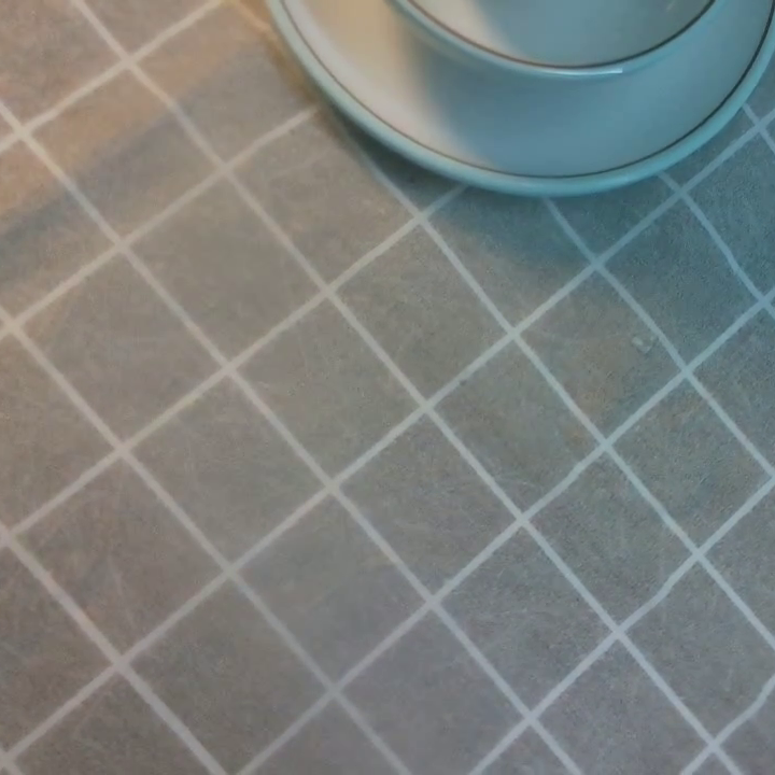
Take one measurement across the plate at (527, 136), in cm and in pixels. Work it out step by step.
Actual size ≈ 13.7 cm
Opposite edges: (328, 97), (745, 97)
Size in pixels = 745 - 328 = 417 px
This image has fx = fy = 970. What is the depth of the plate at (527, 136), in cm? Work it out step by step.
Distance from the camera = focal length × actual size / size in pixels = 970 × 13.7 / 417 = 31.9 cm
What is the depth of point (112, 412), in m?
0.295
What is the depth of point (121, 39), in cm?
30.7
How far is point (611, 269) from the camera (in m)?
0.333
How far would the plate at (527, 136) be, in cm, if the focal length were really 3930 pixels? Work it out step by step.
Distance from the camera = focal length × actual size / size in pixels = 3930 × 13.7 / 417 = 129.1 cm
